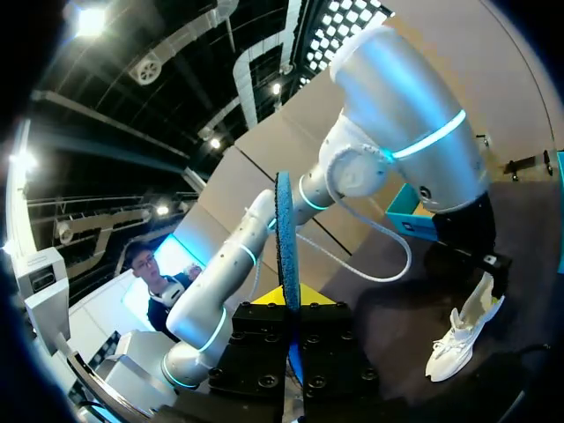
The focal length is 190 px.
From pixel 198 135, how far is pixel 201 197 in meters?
4.940

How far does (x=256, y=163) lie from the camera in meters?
1.623

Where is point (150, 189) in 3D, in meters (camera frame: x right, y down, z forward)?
(-5.045, -0.939, 5.003)

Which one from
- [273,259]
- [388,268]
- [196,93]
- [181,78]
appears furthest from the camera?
[196,93]

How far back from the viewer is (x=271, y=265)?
204.8cm

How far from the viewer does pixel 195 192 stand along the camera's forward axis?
661.3 cm

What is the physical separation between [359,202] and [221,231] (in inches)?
60.24

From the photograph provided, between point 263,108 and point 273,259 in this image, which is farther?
point 263,108

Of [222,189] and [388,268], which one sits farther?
[222,189]

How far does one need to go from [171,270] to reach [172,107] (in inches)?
184.51

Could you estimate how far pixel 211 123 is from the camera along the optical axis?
5.204 m

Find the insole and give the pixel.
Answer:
(285, 231)

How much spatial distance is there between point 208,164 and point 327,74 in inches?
245.38

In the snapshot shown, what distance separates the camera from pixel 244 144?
5.221 ft

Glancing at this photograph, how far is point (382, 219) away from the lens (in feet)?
3.259

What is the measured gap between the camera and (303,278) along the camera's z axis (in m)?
2.021

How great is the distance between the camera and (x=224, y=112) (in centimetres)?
507.7

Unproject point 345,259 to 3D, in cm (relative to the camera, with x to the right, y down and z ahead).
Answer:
(52.9, 44.2, 183.6)
